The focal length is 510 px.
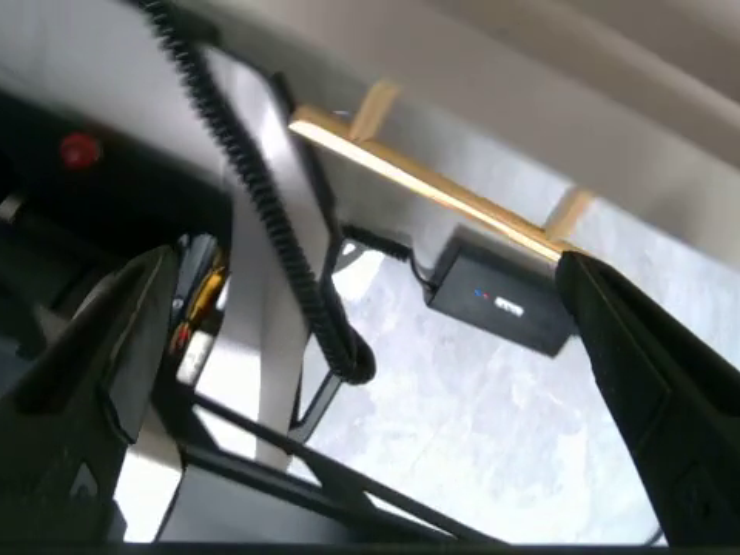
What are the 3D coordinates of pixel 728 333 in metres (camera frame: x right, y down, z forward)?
(0.527, 0.083, 0.782)

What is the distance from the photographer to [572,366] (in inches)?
32.84

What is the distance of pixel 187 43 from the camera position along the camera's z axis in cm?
38.6

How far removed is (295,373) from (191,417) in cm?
26.0

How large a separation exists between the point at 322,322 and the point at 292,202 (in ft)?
0.423

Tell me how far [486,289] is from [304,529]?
54.3 cm

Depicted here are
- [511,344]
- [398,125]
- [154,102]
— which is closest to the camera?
[154,102]

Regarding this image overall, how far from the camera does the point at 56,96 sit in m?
0.416

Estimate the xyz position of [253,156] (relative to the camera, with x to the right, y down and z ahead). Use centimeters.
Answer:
(-9.8, -10.1, 41.8)

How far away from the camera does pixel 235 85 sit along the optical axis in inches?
16.01

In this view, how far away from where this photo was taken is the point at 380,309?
80.2 centimetres

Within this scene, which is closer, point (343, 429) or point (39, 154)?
point (39, 154)

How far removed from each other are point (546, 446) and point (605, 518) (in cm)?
23.4

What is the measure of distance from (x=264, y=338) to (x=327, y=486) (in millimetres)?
239

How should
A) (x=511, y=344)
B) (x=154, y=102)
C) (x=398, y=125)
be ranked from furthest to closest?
(x=511, y=344)
(x=398, y=125)
(x=154, y=102)

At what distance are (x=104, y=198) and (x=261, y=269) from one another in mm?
163

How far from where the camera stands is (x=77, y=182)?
452mm

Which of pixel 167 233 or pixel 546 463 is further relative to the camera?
pixel 546 463

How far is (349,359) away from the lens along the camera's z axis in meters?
0.537

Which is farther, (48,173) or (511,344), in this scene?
(511,344)

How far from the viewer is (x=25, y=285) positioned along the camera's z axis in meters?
0.313

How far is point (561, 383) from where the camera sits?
851mm

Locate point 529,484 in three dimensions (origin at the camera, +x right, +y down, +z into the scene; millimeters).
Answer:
(298, 391, 972)
